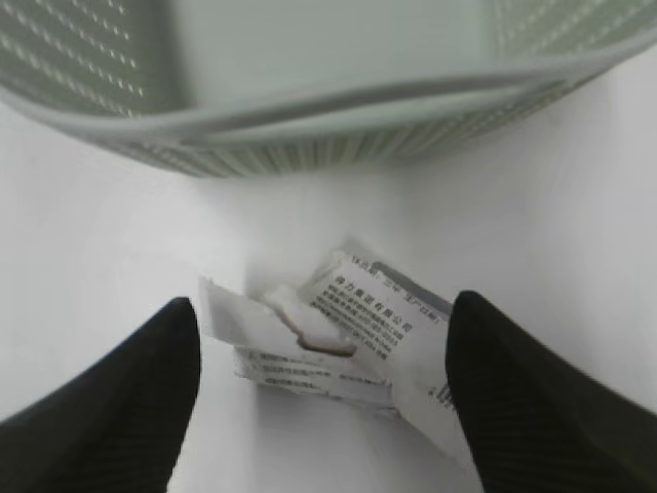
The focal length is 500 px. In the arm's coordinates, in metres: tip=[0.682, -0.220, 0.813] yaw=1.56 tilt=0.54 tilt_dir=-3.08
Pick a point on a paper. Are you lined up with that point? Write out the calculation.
Paper: pixel (348, 335)
Going straight down, the gripper lands at: (328, 323)
Gap right in the image ≈ 0.007 m
Gap up in the image ≈ -0.004 m
Image right, in the arm's axes = (cos(yaw), sin(yaw)) = (cos(1.56), sin(1.56)) = (0.011, 1.000)
Image up, in the arm's axes = (-sin(yaw), cos(yaw)) = (-1.000, 0.011)
Move = gap right · image right + gap up · image up = 0.007 · (0.011, 1.000) + (-0.004) · (-1.000, 0.011) = (0.004, 0.007) m
Goal = tip + move = (0.682, -0.220) + (0.004, 0.007) = (0.686, -0.213) m
Distance to move = √(0.004² + 0.007²) = 0.008 m
Lined up (within 0.02 m)? 0.008 < 0.02, so yes
